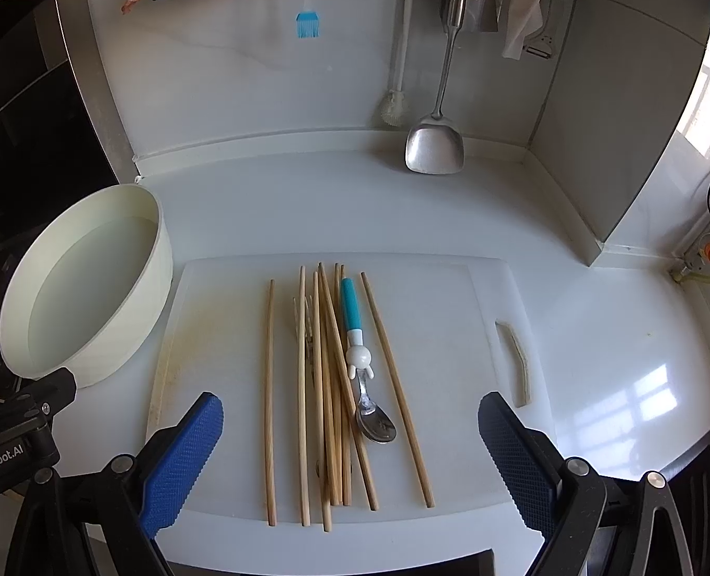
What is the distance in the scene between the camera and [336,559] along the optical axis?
0.622ft

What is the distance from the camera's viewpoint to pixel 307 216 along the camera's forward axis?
41.6 cm

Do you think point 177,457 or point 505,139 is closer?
point 177,457

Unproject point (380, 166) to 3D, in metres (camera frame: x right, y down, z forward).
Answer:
(0.042, -0.199, 0.497)

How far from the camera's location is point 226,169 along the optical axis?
48.7 cm

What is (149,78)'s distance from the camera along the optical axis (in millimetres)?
356

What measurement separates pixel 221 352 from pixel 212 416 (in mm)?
210

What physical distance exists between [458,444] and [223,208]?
16.43 inches

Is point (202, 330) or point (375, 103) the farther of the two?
point (375, 103)

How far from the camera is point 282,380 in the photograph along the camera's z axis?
0.277 metres

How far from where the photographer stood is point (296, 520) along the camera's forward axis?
20.6 centimetres

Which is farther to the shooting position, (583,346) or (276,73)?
(276,73)

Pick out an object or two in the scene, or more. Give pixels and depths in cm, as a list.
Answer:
- cutting board (485, 294): 34.4 cm
- worktop (584, 335): 32.9 cm
- spoon (361, 372): 27.9 cm
- round cream basin (151, 231): 37.0 cm

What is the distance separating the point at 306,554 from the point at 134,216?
0.474 m

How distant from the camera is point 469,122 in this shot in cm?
50.0

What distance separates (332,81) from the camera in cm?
43.1

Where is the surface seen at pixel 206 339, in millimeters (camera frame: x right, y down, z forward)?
(-150, 50, 297)

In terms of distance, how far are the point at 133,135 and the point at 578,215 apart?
76.8cm
